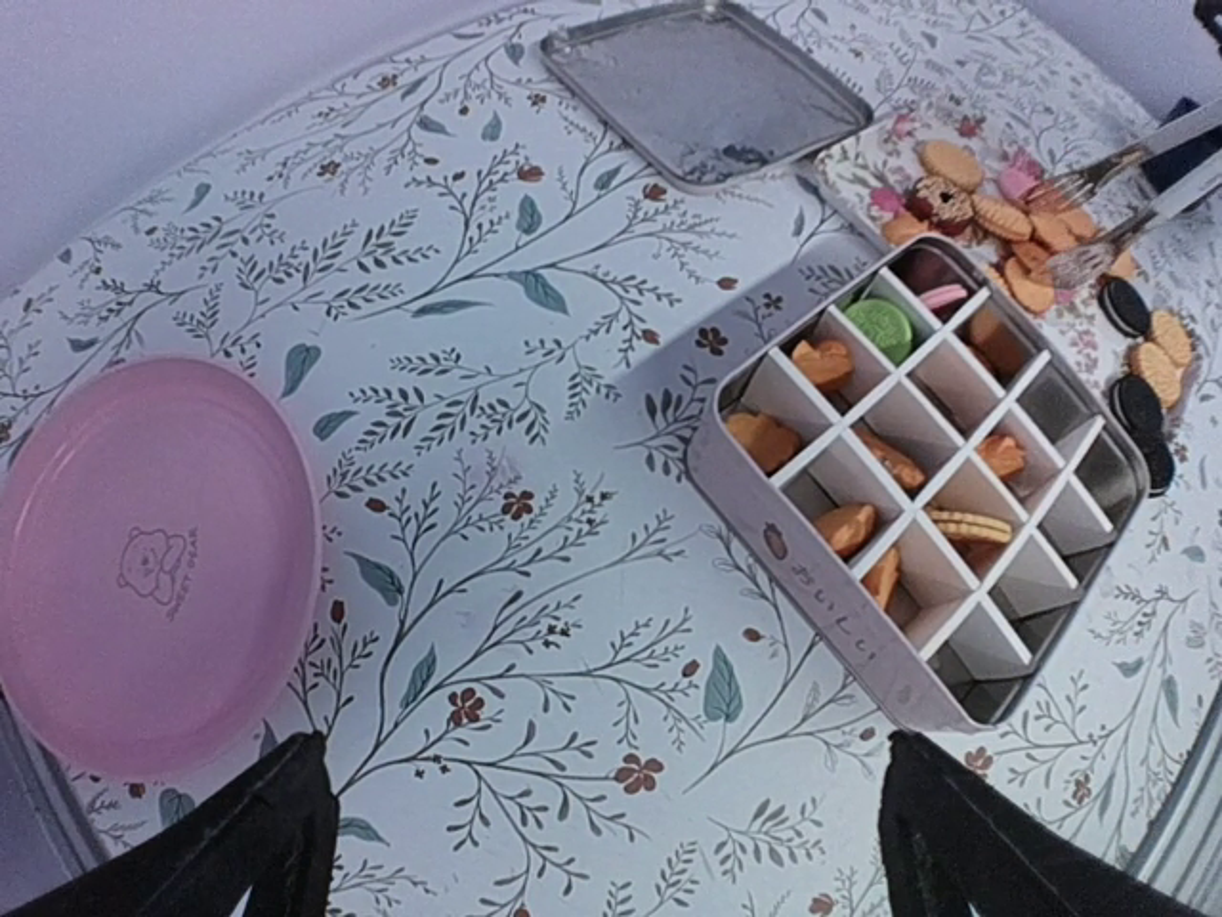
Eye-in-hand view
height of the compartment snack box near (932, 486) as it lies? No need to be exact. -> 2 inches
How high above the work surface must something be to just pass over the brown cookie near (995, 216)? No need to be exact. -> 1 inch
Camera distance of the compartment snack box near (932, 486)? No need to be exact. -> 10 inches
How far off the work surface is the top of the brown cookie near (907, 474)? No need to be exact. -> 2 inches
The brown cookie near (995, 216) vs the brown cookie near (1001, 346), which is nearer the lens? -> The brown cookie near (1001, 346)
